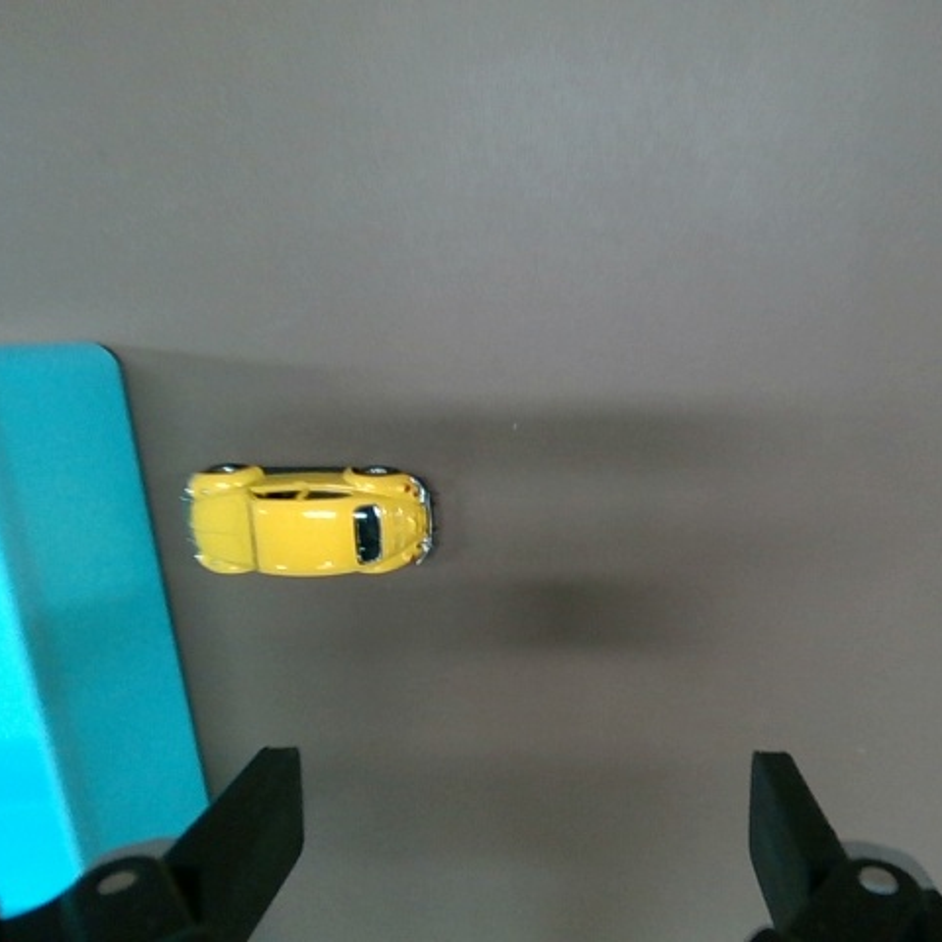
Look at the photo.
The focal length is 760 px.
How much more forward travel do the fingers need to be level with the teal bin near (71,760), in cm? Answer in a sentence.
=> Along where the gripper points, the separation between its tips and the teal bin near (71,760) is 11.2 cm.
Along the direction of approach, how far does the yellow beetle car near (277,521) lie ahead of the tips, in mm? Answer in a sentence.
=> Ignoring sideways offset, the yellow beetle car near (277,521) is ahead of the fingertips along the approach axis by 157 mm.
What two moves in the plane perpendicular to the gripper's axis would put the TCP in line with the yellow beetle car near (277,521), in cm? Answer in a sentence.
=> The gripper should go 11.6 cm to the left and 3.1 cm up.
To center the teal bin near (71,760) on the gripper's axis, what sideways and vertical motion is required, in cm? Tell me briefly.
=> Move 17.8 cm to the left and 5.3 cm down.
